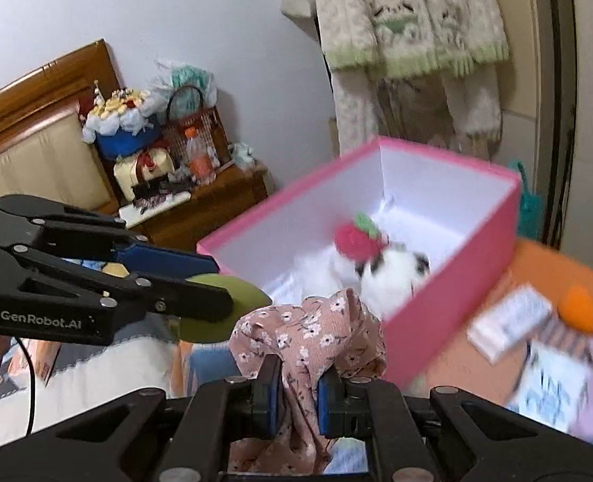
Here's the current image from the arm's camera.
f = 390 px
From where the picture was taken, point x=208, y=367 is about 39.0 cm away.
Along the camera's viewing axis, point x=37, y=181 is 106.5 cm out.
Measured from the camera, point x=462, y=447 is 6.2 cm away.
